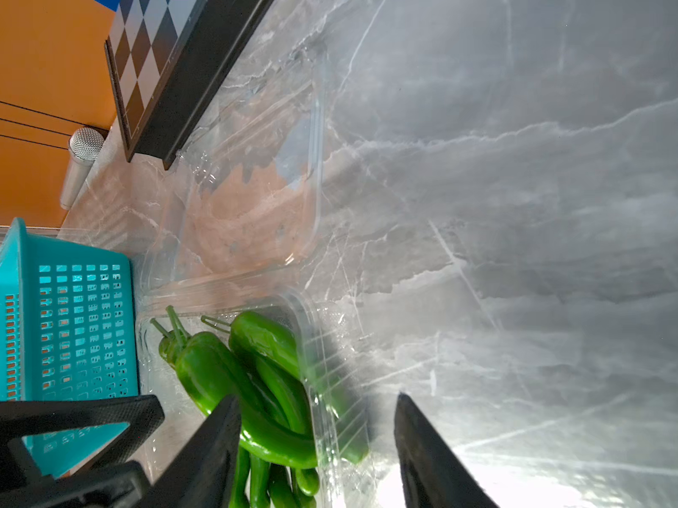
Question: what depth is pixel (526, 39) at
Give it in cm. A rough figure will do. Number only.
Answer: 12

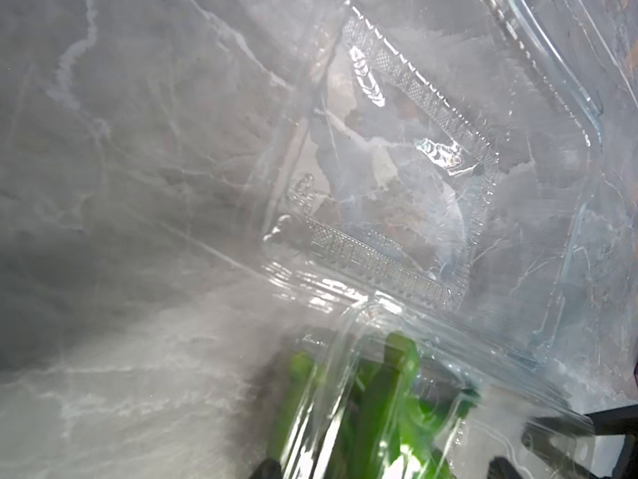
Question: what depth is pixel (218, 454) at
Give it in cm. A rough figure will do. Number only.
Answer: 15

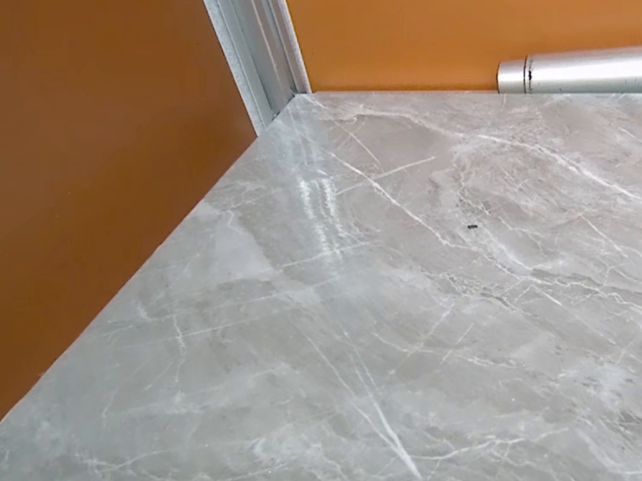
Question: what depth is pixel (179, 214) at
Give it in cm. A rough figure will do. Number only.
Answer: 45

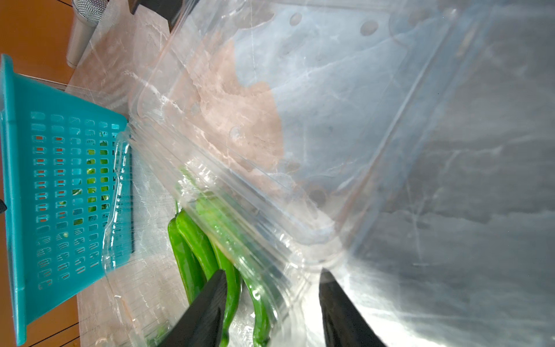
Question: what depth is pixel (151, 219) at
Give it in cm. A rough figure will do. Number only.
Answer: 25

